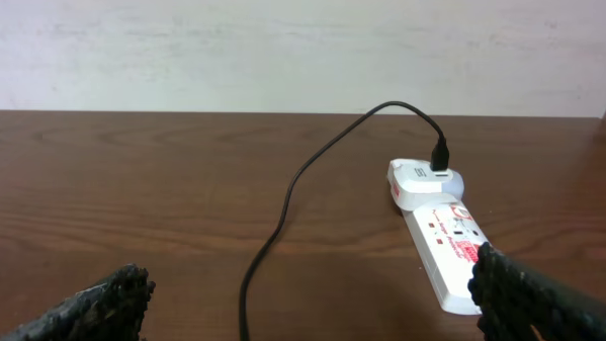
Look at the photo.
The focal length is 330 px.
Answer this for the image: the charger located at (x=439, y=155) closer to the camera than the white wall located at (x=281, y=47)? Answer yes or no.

Yes

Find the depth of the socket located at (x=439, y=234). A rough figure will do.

32 centimetres

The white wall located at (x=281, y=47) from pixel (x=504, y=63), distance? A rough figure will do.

39 centimetres

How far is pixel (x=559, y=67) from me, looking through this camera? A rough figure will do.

58 centimetres

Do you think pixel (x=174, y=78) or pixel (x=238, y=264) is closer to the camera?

Pixel (x=238, y=264)

